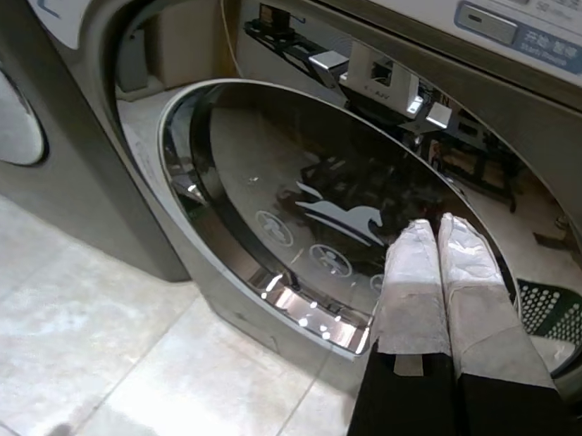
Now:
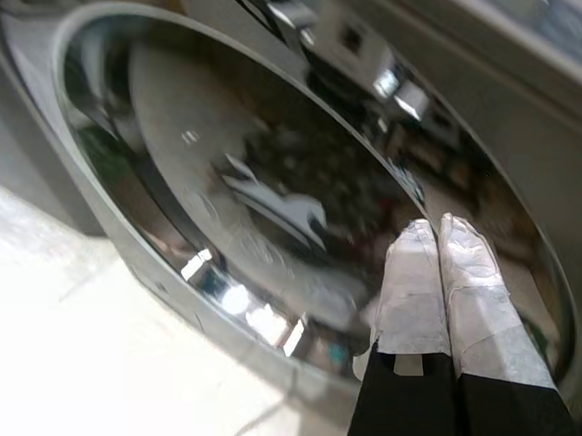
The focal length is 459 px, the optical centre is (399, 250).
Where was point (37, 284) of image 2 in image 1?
[134, 330]
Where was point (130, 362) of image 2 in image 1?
[218, 391]
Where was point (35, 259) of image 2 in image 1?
[130, 308]
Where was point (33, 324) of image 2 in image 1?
[134, 364]
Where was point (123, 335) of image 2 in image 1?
[210, 367]
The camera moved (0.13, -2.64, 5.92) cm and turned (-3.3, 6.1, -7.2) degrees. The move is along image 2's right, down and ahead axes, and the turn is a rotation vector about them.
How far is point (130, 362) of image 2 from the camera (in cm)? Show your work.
Same point in image 1: (218, 391)
Lens distortion: small
Corrected for the turn = (218, 391) rotated by (3.3, -6.1, 7.2) degrees = (147, 341)
Disparity in y = 341 - 362 = -21 px
Pixels from centre = 341 - 250 = 91 px
Depth = (focal length · move down - pixels from centre · move ahead) / disparity = (459 · (-2.64) - 91 · 5.92) / (-21) = (-1211.76 - 538.72) / (-21) = -1750.48 / (-21) = 83.4 cm
